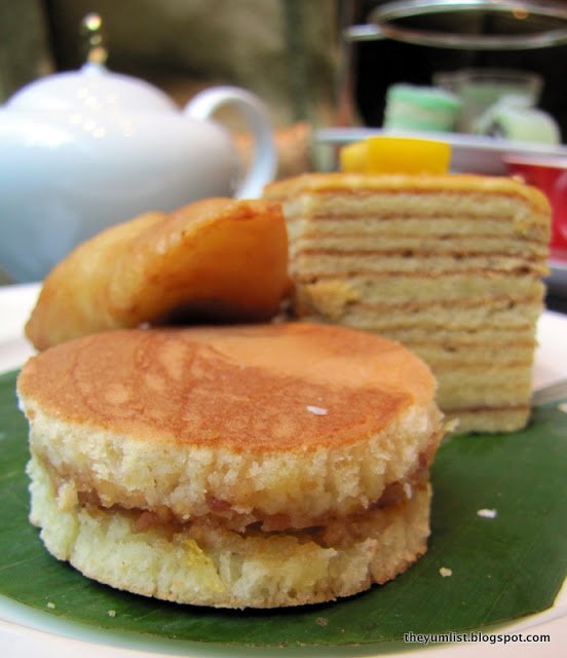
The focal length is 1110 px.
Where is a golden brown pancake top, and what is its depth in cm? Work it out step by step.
Pixel: (230, 385)
Endpoints: (17, 385), (433, 388)
Size in the image = √((433 - 17)² + (388 - 385)²) = 416 px
Physical size ≈ 5.8 cm
Depth = focal length · physical size / size in the image = 1110 · 5.8 / 416 = 15.5 cm
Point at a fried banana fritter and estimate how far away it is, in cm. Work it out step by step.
Pixel: (169, 272)
Endpoints: (32, 312), (287, 242)
Size in the image = √((287 - 32)² + (312 - 242)²) = 264 px
Physical size ≈ 4.3 cm
Depth = focal length · physical size / size in the image = 1110 · 4.3 / 264 = 18.1 cm
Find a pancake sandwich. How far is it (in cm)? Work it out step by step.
Pixel: (233, 459)
Endpoints: (33, 452), (427, 468)
Size in the image = √((427 - 33)² + (468 - 452)²) = 394 px
Physical size ≈ 5.1 cm
Depth = focal length · physical size / size in the image = 1110 · 5.1 / 394 = 14.4 cm
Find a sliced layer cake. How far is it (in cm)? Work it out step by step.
Pixel: (429, 277)
Endpoints: (294, 178), (532, 351)
Size in the image = √((532 - 294)² + (351 - 178)²) = 294 px
Physical size ≈ 5.3 cm
Depth = focal length · physical size / size in the image = 1110 · 5.3 / 294 = 20.0 cm
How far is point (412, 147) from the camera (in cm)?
20.6
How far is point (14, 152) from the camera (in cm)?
25.8
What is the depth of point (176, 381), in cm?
15.4
